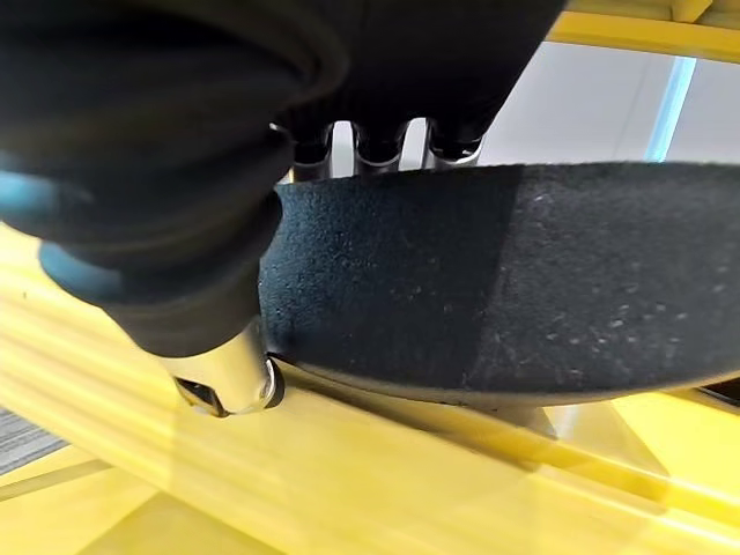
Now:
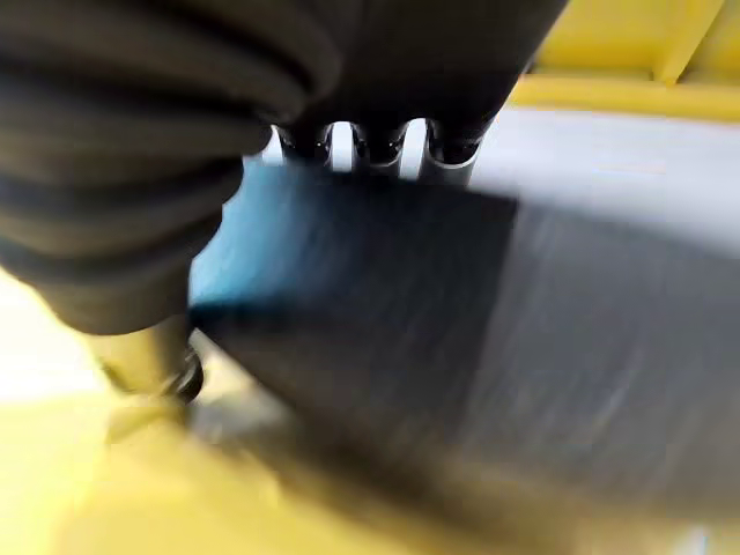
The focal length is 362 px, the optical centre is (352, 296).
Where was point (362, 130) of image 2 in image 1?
on the gripper
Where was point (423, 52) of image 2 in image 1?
on the gripper
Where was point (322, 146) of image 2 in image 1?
on the gripper
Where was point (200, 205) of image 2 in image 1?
on the gripper
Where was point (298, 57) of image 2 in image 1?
on the gripper
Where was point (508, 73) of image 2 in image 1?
on the gripper
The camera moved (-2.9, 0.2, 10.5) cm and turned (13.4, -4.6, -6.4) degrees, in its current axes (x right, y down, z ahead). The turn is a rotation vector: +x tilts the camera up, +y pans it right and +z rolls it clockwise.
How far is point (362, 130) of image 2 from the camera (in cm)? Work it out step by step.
Same point in image 1: it moves with the camera, so can't triangulate
Depth by eye ≈ 9.7 cm
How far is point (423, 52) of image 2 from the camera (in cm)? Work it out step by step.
Same point in image 1: it moves with the camera, so can't triangulate
Depth by eye ≈ 6.6 cm
